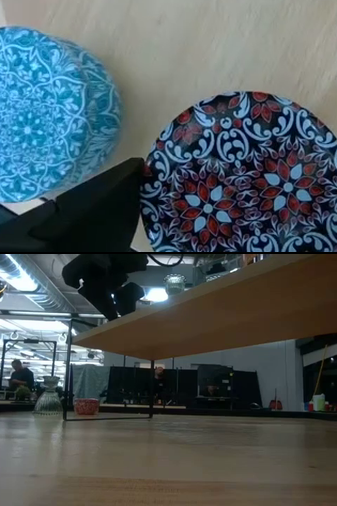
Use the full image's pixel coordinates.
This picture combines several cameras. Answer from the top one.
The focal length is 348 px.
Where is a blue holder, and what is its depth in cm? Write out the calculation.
Pixel: (24, 112)
Endpoints: (27, 28), (27, 201)
Apparent size = 201 - 28 = 173 px
Physical size ≈ 6.0 cm
Distance = focal length · physical size / apparent size = 348 · 6.0 / 173 = 12.1 cm
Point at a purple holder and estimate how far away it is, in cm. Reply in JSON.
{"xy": [248, 193], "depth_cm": 9.6}
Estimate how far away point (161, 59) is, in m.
0.149
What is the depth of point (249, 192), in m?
0.096
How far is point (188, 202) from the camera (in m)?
0.097
